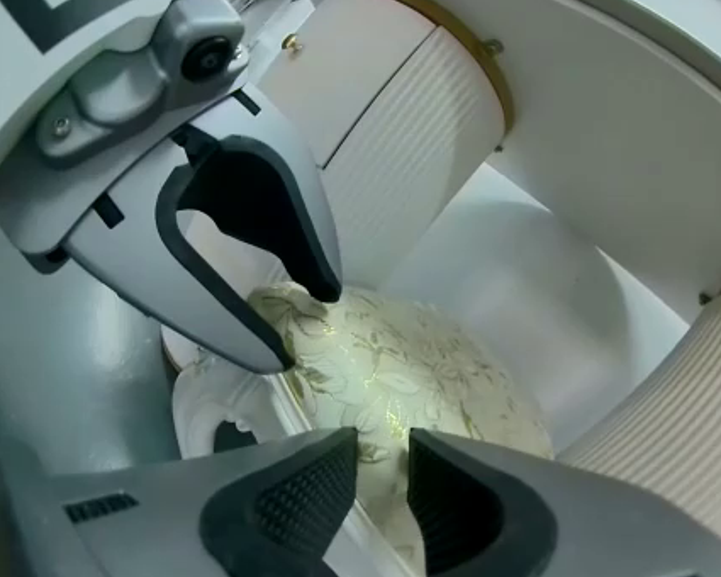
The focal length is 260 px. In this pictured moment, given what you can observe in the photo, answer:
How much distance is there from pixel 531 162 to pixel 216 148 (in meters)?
0.542

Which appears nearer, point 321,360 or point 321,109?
point 321,360

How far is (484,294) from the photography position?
61.7cm

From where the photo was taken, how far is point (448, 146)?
312 millimetres

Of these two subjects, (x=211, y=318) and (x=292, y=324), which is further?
(x=292, y=324)

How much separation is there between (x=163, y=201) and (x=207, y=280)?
0.107 feet

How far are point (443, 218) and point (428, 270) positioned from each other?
6.38 inches

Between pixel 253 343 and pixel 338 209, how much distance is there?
0.257 metres

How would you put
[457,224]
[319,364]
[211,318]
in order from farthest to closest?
[457,224], [319,364], [211,318]

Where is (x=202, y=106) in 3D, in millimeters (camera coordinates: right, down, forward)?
(-64, -72, 83)

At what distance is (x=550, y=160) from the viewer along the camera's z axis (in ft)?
1.168

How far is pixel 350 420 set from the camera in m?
0.112

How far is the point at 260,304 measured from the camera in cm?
14.5

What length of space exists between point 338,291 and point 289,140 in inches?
3.33

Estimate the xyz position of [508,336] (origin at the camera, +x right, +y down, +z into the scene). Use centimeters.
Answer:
(36.6, 11.8, 56.7)

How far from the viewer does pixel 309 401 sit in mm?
113

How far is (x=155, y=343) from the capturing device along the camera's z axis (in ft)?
1.532

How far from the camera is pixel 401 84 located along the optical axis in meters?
0.257

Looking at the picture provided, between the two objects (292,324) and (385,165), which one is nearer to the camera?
(292,324)

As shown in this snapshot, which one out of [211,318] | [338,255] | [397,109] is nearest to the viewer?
[211,318]

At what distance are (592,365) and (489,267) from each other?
0.354 metres

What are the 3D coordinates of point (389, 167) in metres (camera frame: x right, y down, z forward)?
(0.035, -0.155, 0.310)

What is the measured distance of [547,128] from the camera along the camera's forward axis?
0.289m
